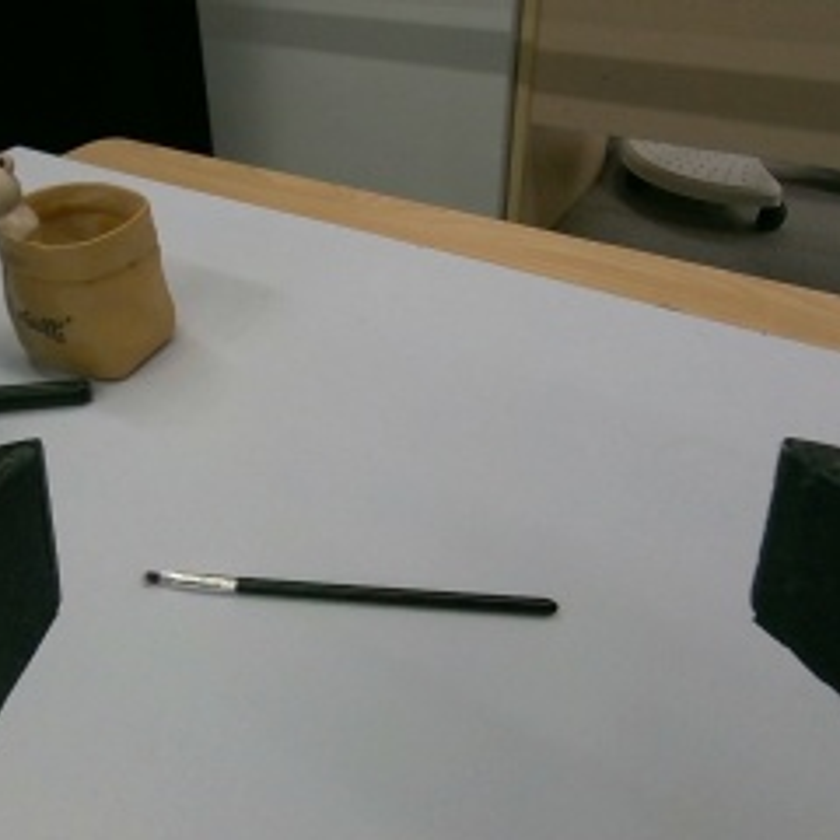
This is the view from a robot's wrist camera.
- the tan bag-shaped cup grip opening: 7.4 cm.
